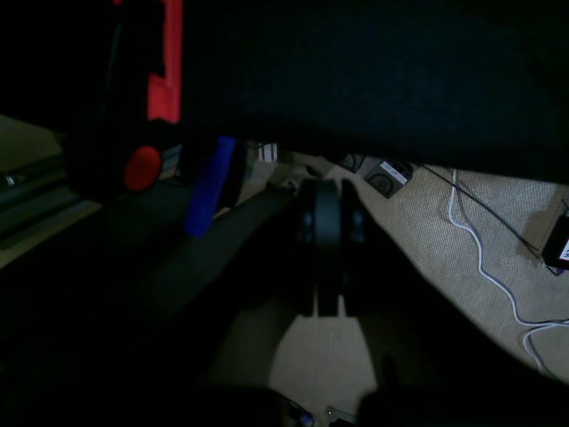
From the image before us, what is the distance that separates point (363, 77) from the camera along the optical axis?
5.13 inches

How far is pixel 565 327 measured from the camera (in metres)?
0.849

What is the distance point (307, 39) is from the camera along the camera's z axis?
13.5 cm

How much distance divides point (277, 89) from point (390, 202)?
84.7 centimetres

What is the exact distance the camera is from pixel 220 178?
10.16 inches

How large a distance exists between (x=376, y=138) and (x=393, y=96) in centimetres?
1.9

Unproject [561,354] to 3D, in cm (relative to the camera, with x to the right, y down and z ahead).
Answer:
(84.9, 43.6, 87.8)

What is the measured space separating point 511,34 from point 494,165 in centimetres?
4.6

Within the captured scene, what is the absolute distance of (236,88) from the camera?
0.530ft

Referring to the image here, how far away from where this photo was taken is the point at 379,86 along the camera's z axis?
12.8 cm

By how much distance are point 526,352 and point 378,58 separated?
46.44 inches

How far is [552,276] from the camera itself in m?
0.800

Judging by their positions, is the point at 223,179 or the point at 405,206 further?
the point at 405,206

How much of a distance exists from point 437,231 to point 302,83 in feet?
2.896

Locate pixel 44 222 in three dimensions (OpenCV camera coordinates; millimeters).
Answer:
(-312, 12, 462)

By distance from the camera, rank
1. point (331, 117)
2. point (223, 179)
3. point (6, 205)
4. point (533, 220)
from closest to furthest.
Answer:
point (331, 117)
point (223, 179)
point (6, 205)
point (533, 220)

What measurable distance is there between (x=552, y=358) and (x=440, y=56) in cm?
121.8

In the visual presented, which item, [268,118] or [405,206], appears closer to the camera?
[268,118]

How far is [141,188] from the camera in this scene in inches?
6.60

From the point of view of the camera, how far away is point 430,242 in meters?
0.926

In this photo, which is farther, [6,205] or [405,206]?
[405,206]

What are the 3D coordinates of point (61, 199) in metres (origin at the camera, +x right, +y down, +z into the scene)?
(-0.299, -0.019, 0.475)

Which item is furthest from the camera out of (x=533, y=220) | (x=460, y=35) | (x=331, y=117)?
(x=533, y=220)
